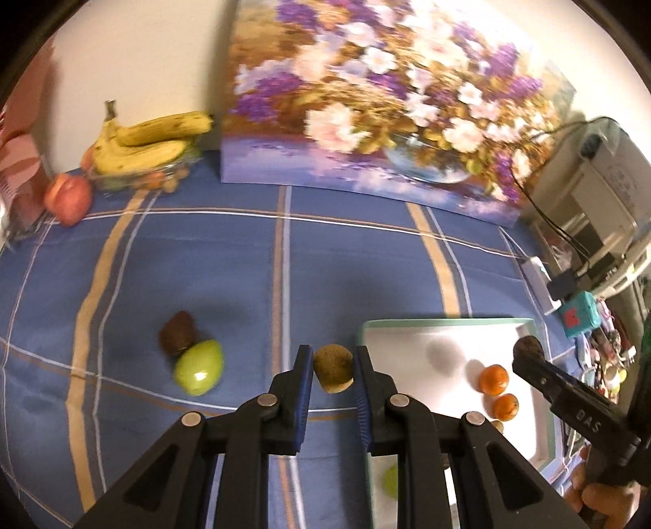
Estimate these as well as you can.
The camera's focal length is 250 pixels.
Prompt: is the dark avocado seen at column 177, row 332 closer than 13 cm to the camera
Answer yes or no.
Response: No.

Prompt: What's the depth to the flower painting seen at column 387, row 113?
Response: 26.8 cm.

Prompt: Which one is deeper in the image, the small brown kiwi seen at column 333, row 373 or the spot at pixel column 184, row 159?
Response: The spot at pixel column 184, row 159.

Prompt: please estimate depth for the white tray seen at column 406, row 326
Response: 24.2 cm.

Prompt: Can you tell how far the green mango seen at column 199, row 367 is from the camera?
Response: 17.0 cm.

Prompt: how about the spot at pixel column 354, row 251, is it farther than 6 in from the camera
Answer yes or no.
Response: Yes.

